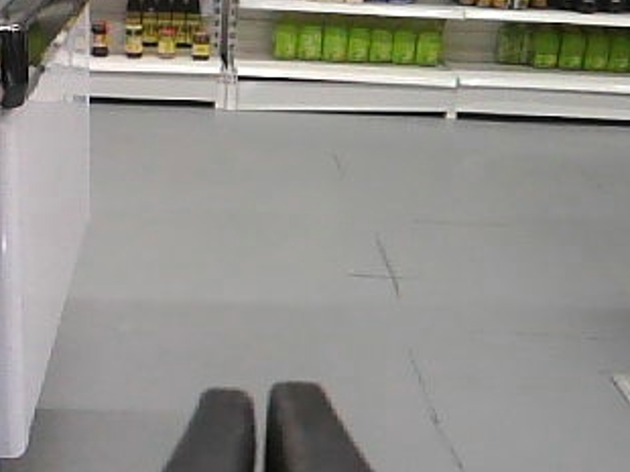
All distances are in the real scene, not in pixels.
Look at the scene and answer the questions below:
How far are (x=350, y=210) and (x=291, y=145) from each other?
636 millimetres

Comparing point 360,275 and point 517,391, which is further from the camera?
point 360,275

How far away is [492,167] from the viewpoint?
3.481 metres

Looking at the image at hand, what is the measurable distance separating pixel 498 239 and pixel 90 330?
123.8 centimetres

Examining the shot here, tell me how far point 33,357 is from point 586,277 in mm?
1774

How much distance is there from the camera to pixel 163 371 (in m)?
2.019

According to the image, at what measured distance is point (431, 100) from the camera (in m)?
4.009

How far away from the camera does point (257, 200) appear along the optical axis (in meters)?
2.988

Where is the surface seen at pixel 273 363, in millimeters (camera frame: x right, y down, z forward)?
(-87, 263, 2084)

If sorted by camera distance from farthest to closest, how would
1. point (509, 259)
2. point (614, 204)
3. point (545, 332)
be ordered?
1. point (614, 204)
2. point (509, 259)
3. point (545, 332)

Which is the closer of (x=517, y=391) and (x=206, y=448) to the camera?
(x=206, y=448)

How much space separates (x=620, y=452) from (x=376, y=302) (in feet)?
2.303

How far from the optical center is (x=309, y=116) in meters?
3.899

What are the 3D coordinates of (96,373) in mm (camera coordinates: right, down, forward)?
(-435, 273, 1988)

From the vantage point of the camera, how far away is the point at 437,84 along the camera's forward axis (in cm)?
397.5

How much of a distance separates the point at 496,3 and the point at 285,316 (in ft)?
7.235

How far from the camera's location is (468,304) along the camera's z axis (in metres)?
2.439

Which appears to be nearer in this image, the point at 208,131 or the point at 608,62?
the point at 208,131

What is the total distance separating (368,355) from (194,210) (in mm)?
920

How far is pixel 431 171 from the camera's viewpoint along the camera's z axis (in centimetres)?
337.9

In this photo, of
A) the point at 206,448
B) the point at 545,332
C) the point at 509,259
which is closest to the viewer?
the point at 206,448

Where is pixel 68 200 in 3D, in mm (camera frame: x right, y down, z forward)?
(-376, -54, 1510)

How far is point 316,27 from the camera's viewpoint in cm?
401.9
